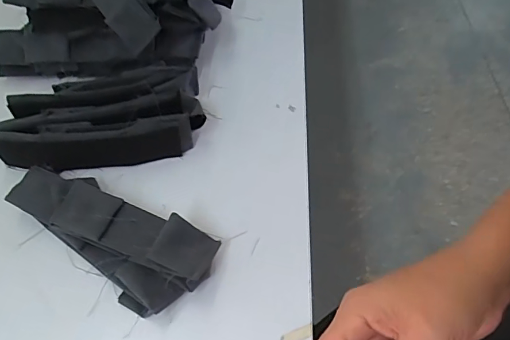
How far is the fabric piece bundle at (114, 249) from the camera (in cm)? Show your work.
Edges: (23, 177), (194, 290)
Actual span ≈ 18.5 cm
Span in the image = √((194 − 23)² + (290 − 177)²) = 205 px
Focal length ≈ 430 px
Distance from the camera = focal length × actual span / span in the image = 430 × 18.5 / 205 = 38.8 cm
